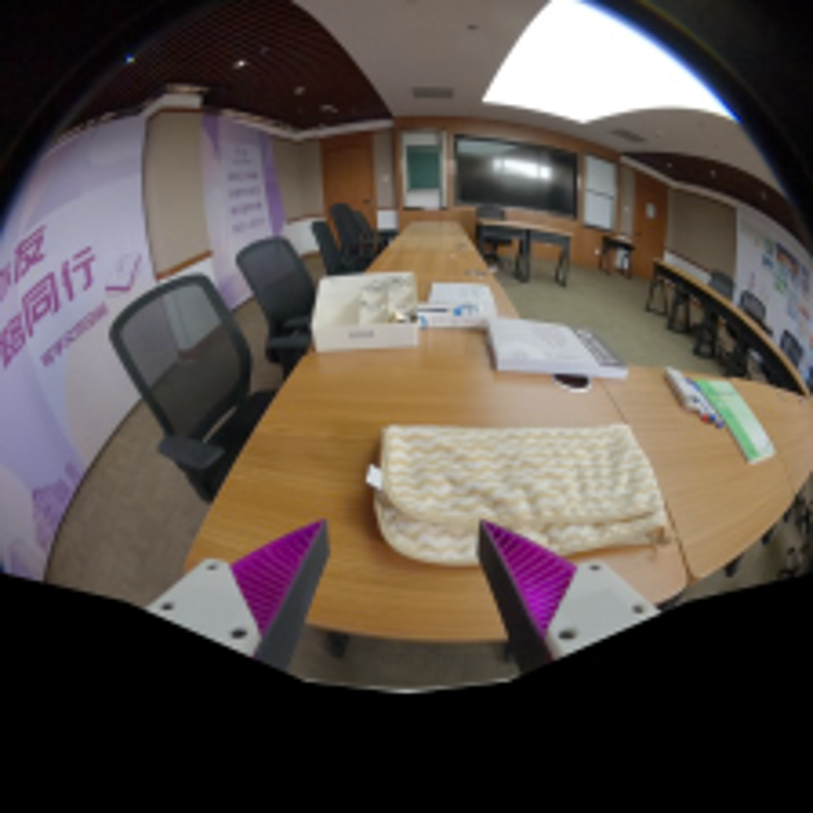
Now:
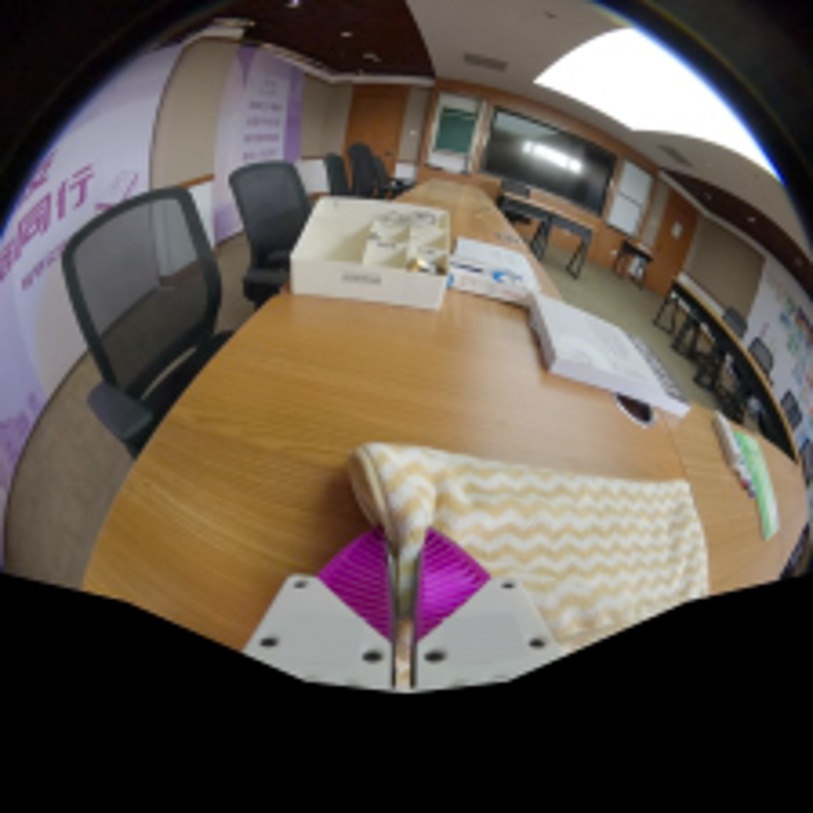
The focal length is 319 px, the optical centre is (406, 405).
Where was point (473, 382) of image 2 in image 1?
[441, 386]
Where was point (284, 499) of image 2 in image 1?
[335, 458]
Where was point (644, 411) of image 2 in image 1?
[582, 381]
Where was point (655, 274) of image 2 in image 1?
[640, 260]
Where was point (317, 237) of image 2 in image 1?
[326, 309]
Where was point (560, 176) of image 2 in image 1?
[533, 187]
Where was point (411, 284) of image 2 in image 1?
[394, 332]
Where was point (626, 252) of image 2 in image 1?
[608, 247]
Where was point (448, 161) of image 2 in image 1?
[424, 199]
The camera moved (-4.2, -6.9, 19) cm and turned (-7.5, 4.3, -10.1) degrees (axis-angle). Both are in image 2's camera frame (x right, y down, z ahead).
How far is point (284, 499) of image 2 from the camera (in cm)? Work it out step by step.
Match in image 1: (335, 458)
Lens distortion: too large to triangulate
Depth by eye ≈ 20.6 cm
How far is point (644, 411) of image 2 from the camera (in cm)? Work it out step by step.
Match in image 1: (582, 381)
Lens distortion: too large to triangulate
Depth by eye ≈ 34.9 cm
